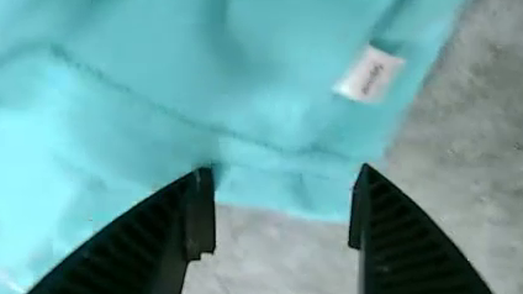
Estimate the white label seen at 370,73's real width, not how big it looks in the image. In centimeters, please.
1.4
